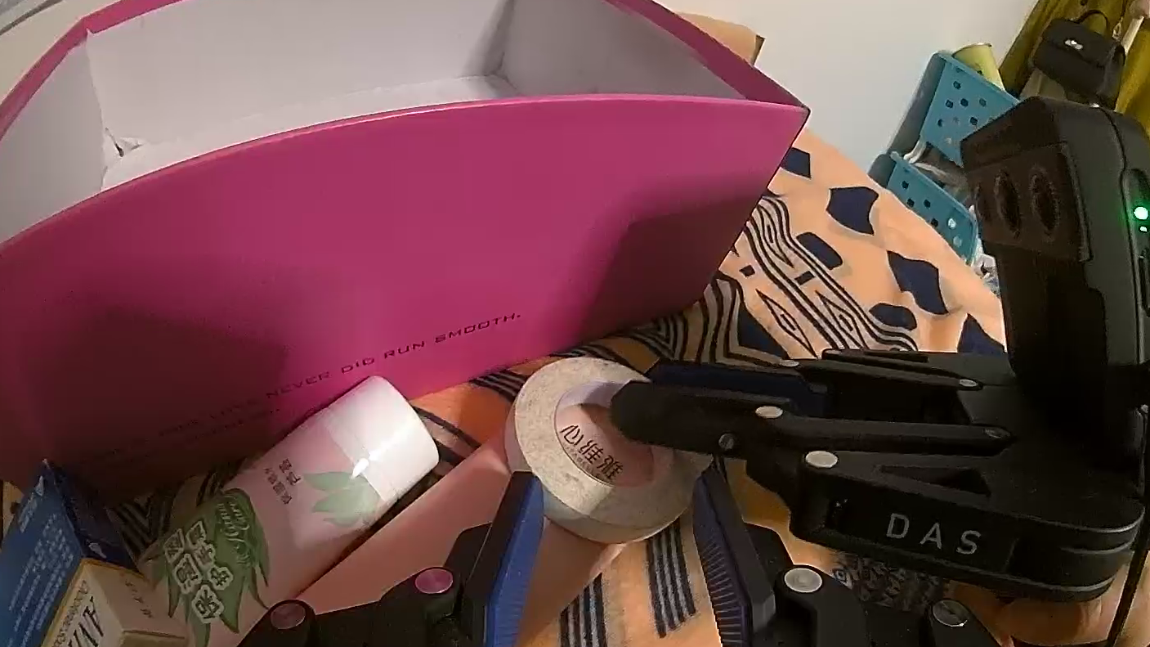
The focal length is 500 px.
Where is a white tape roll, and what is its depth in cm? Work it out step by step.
Position in the image: (609, 488)
Edge pixels: (535, 372), (662, 529)
Apparent span = sqrt((662 - 535)^2 + (529 - 372)^2) = 202 px
Real span: about 5.8 cm
Depth = focal length * real span / apparent span = 500 * 5.8 / 202 = 14.4 cm
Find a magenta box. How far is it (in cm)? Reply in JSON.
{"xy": [273, 181], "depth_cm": 7.4}
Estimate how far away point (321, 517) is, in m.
0.105
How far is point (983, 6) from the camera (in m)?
0.543
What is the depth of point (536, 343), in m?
0.177
